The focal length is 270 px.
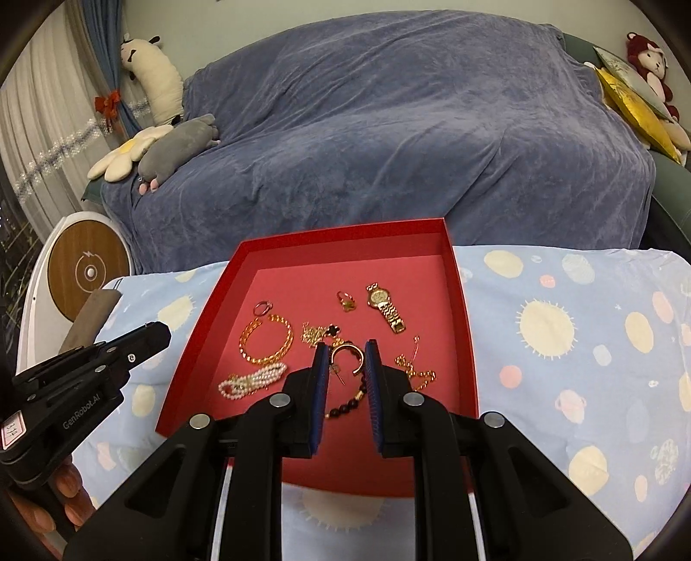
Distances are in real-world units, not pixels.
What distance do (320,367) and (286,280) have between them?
22.5 centimetres

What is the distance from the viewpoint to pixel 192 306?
31.6 cm

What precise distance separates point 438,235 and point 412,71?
2.893 feet

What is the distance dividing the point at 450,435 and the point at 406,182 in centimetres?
64.9

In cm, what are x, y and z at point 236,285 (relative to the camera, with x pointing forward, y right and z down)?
(29.3, -12.7, 0.6)

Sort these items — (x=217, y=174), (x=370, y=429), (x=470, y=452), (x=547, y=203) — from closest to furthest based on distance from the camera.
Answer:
(x=470, y=452)
(x=370, y=429)
(x=547, y=203)
(x=217, y=174)

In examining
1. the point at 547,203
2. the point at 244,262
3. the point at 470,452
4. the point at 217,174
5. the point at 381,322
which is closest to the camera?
the point at 470,452

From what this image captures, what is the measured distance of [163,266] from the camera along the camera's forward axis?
3.189 ft

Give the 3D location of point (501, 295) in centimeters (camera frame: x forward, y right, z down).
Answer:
(23.3, 15.5, 1.6)

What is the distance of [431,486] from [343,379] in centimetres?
17.5

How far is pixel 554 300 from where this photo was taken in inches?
8.28

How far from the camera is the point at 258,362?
0.773 feet

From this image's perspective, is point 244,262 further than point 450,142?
No

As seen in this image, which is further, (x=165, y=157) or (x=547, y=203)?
(x=165, y=157)

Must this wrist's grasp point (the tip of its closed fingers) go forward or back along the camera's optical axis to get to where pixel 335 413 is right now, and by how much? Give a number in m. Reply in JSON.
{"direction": "forward", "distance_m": 0.059}

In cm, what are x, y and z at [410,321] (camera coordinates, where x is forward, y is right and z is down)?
(23.6, 5.9, 3.7)

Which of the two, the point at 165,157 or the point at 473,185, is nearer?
the point at 473,185

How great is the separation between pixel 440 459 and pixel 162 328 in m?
0.17

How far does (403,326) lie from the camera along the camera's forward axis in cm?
23.0

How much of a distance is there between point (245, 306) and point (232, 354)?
0.212 ft

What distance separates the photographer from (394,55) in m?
0.73

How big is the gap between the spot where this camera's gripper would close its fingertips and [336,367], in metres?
0.10

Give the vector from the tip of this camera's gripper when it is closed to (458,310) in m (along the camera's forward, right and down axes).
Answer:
(0.068, 0.088, -0.012)

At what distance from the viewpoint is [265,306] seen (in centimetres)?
29.0

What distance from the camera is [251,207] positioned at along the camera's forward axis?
758 millimetres

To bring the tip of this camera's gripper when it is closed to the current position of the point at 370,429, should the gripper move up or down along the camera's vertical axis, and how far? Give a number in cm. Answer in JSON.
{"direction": "down", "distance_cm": 7.6}

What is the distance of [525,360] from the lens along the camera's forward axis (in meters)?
0.18
